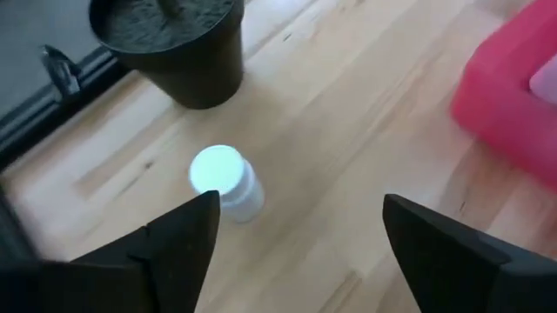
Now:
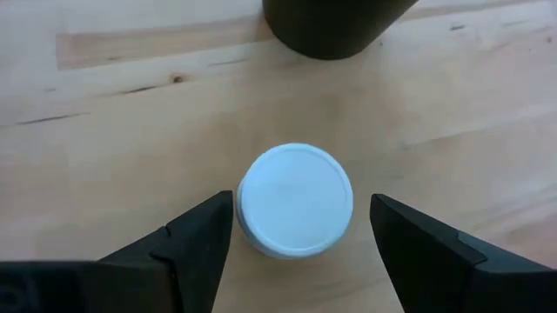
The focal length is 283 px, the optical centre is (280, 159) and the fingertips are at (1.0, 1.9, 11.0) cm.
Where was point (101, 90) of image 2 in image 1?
[111, 198]
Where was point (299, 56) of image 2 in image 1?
[208, 110]
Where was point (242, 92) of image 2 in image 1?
[187, 150]
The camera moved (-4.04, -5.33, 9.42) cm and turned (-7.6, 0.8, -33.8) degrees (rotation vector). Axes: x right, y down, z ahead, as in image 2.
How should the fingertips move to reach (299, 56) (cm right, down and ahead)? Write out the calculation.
Match in image 1: (208, 110)
Lens distortion: small
With the camera's turn undone = (208, 110) rotated by (7.6, -0.8, 33.8) degrees = (253, 37)
Parallax in x = 253 - 299 = -46 px
Pixels from centre = 253 - 280 = -27 px
Depth = (focal length × move right - pixels from centre × move ahead) / parallax = (283 × (-4.04) - (-27) × 9.42) / (-46) = (-1143.32 - (-254.34)) / (-46) = -888.98 / (-46) = 19.3 cm
Right of the camera = (x - centre x) × depth / focal length = (299 - 280) × 19.3 / 283 = 1.3 cm
Down from the camera = (y - centre y) × depth / focal length = (56 - 159) × 19.3 / 283 = -7.0 cm
Offset = (right, down, depth) - fingertips = (1.3, -7.0, 19.3) - (1.0, 1.9, 11.0) = (0.3, -8.9, 8.3) cm
Between the fingers? no
